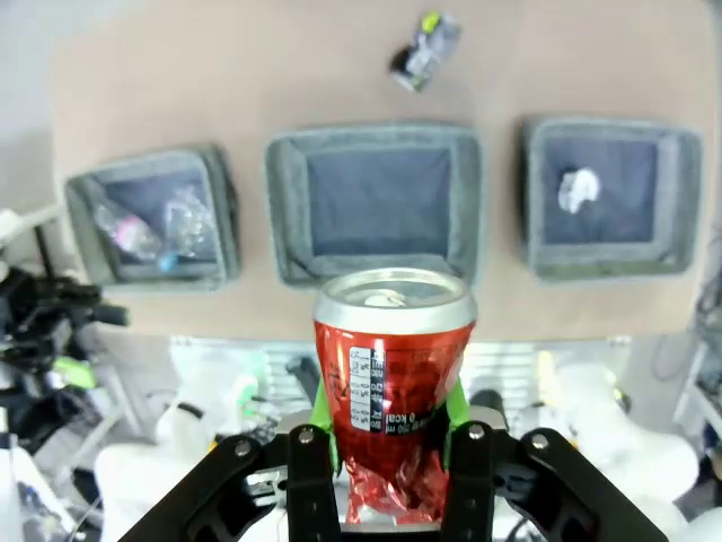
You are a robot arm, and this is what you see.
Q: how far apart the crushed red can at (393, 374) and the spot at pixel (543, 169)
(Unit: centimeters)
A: About 54.0 centimeters apart.
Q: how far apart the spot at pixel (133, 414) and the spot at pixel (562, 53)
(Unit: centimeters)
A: About 250.7 centimeters apart.
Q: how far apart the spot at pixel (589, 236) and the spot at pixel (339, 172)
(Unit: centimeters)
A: About 39.4 centimeters apart.
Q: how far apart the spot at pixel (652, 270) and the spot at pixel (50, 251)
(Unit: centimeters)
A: About 233.5 centimeters apart.
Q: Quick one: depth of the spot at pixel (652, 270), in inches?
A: Roughly 20.5 inches from the viewpoint.
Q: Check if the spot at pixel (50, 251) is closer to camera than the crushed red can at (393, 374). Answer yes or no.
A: no
